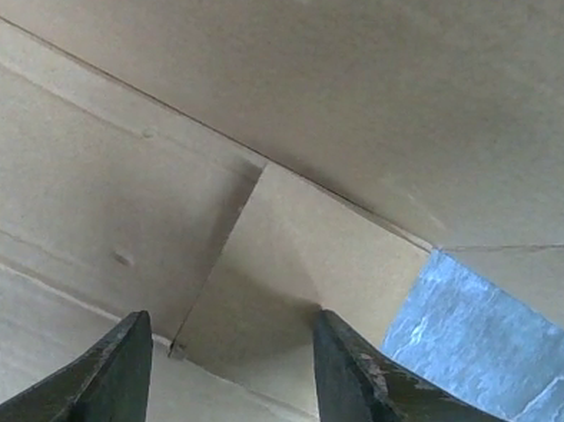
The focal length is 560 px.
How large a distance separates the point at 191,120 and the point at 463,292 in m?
0.090

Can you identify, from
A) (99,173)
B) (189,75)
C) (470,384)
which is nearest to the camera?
(189,75)

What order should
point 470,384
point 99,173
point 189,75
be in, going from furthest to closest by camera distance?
1. point 470,384
2. point 99,173
3. point 189,75

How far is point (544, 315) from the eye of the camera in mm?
164

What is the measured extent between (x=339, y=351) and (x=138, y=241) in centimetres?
6.4

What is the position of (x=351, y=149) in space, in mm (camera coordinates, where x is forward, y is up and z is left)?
(119, 13, -14)

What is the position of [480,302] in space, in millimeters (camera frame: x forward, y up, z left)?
(163, -26, -56)

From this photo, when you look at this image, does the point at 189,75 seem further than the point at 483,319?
No

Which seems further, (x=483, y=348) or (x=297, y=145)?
(x=483, y=348)

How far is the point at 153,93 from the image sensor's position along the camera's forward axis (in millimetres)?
142

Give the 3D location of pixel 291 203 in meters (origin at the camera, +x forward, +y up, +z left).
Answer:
(0.151, 0.002, -0.002)

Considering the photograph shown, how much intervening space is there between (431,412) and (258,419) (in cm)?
8.5

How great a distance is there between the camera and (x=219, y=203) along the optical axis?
15.0cm

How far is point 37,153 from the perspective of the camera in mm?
142

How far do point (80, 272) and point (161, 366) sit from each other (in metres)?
0.034

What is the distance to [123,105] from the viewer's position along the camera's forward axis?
0.144m

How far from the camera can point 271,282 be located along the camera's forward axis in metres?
0.153

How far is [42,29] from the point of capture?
0.132m

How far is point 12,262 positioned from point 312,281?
0.082 meters

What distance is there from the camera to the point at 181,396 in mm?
153

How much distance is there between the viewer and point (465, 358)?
164mm

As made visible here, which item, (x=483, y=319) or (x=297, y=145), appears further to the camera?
(x=483, y=319)
